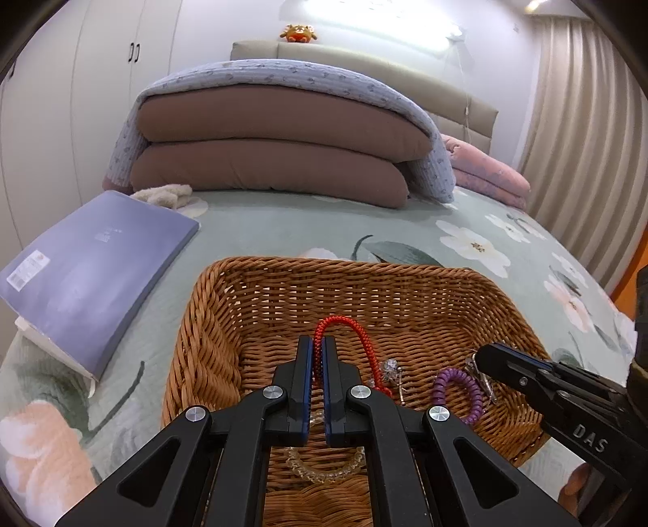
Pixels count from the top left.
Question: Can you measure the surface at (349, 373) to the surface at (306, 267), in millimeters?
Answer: 113 mm

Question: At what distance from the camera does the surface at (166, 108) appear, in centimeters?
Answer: 32.7 cm

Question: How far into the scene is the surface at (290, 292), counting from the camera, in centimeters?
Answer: 19.9 cm

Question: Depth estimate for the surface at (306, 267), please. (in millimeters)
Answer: 195 mm

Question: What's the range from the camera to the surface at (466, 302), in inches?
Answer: 9.4 in

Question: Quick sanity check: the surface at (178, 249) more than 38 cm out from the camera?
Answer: nope

